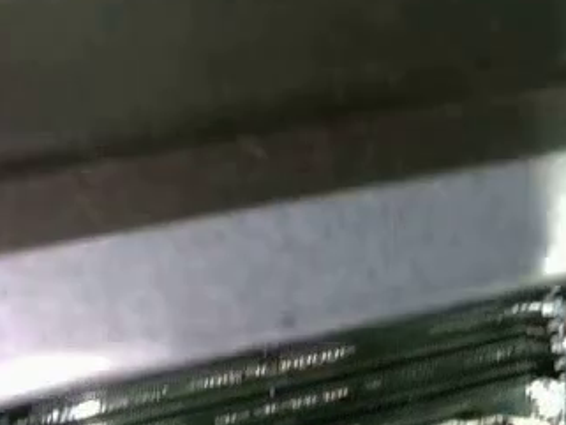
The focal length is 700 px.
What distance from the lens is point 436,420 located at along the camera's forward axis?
0.181 m

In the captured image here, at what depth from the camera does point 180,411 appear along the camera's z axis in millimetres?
179

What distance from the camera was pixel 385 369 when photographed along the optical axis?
0.181 metres

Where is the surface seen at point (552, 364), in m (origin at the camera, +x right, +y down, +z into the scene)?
(0.073, 0.041, 0.180)

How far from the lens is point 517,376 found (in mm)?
182

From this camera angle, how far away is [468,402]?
0.181 m

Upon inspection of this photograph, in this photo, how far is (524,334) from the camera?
18.2cm

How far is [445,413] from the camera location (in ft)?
0.594

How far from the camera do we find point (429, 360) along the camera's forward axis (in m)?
0.182

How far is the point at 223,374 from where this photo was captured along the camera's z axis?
18.0 centimetres
